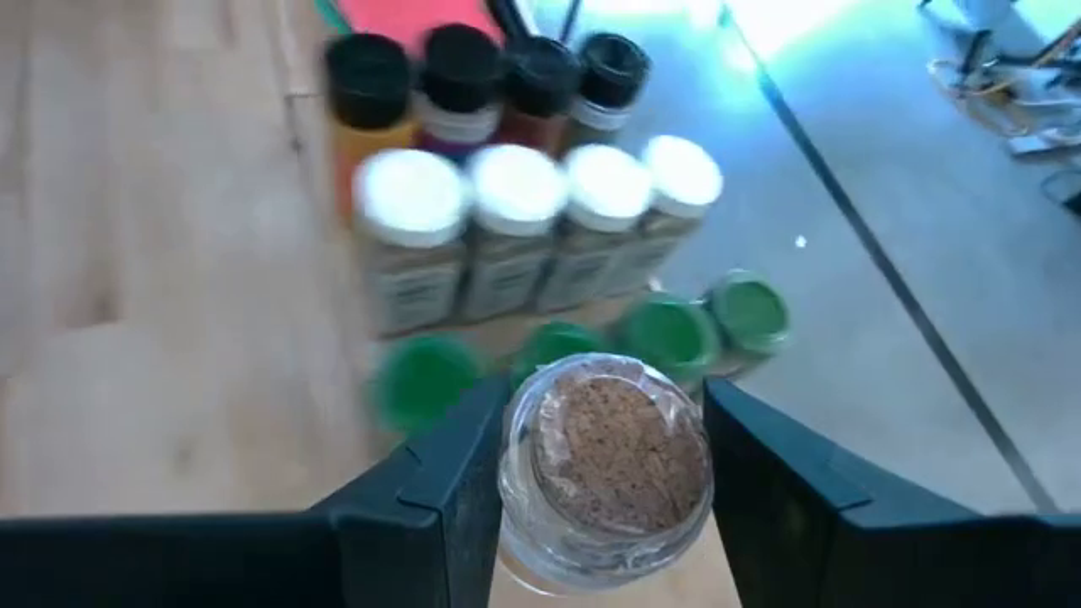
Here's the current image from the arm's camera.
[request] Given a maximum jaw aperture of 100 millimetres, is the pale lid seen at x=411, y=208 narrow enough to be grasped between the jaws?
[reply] Yes.
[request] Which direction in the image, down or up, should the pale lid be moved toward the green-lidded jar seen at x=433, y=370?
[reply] Down.
